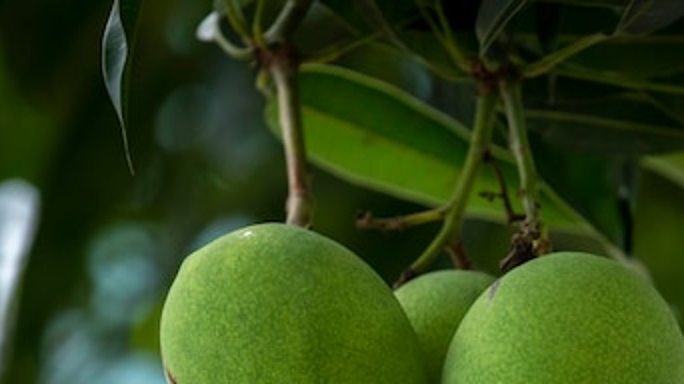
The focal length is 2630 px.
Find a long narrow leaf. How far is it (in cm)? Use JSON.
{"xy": [401, 145], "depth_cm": 94.7}
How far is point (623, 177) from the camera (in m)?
0.949
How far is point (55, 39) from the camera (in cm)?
139.1
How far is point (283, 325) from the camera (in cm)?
72.1
